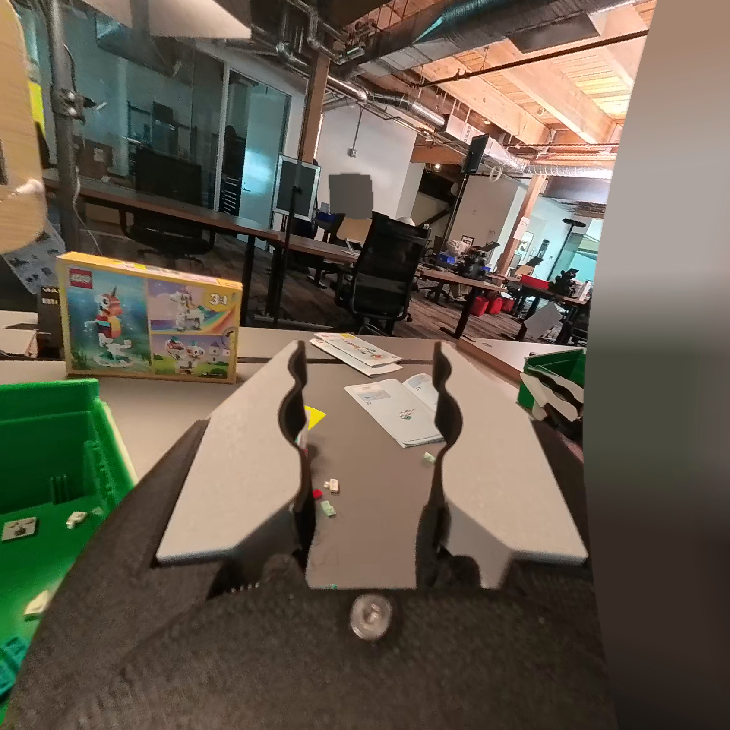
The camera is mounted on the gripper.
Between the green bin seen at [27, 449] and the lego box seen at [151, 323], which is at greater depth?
the lego box
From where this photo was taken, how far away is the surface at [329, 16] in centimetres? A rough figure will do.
Around 422 cm.
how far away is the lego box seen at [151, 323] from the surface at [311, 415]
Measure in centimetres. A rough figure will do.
Somewhere around 23 cm.
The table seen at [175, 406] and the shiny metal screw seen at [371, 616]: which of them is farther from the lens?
I think the table.
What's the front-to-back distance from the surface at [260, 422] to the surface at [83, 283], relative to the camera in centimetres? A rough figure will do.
The surface at [83, 283] is farther by 32 cm.
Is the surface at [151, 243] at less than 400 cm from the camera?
yes
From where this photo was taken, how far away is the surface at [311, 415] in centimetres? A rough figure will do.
About 49 cm.
